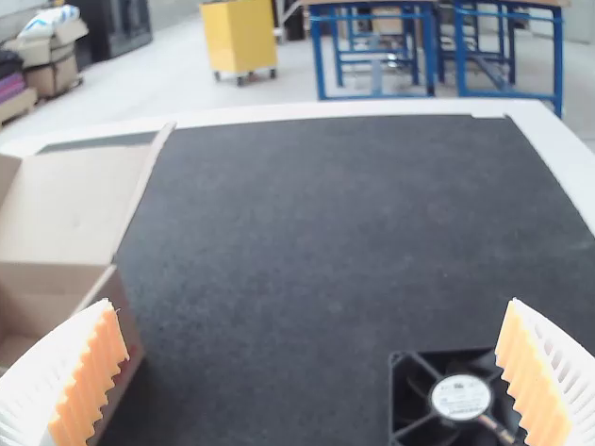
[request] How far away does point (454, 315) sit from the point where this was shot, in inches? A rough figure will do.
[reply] about 17 in
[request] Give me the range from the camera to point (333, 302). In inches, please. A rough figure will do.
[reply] about 18 in
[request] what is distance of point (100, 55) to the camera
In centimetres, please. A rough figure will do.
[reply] about 691 cm
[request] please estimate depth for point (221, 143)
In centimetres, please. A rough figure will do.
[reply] about 90 cm
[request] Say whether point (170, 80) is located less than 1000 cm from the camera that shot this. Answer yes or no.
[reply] yes
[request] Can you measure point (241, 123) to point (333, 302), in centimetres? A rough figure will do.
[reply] about 63 cm
